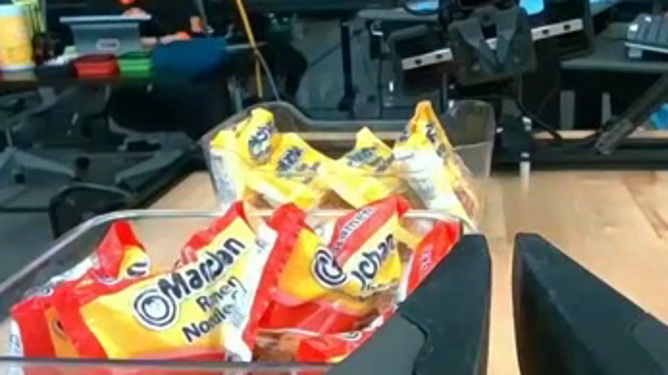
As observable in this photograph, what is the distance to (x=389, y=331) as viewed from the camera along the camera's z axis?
2.79 inches

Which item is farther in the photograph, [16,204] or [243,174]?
[16,204]

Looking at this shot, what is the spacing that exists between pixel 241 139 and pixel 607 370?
52.2cm

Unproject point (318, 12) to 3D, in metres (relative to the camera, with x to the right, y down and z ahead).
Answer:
(-0.073, -0.893, 3.185)

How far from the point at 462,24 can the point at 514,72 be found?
64mm

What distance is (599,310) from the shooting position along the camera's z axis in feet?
0.235

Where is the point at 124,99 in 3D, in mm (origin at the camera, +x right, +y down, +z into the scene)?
(-1065, -463, 3408)

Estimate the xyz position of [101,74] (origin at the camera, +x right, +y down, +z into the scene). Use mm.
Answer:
(-854, -428, 2466)

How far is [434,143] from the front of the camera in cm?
47.8

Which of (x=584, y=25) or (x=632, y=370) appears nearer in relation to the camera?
(x=632, y=370)

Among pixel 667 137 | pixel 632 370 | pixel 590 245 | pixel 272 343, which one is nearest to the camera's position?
pixel 632 370

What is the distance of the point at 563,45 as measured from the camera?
0.558m

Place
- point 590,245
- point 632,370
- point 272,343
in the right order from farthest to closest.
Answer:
point 590,245
point 272,343
point 632,370

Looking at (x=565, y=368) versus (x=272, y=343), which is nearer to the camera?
(x=565, y=368)

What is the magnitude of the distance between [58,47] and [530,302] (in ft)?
10.199

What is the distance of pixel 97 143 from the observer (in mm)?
4079

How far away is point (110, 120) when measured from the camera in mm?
3814

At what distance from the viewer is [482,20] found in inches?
21.38

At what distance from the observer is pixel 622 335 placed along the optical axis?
0.214 feet

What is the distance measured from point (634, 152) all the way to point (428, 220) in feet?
1.554

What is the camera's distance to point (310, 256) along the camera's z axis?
32.7cm

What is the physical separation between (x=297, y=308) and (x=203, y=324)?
0.044 m
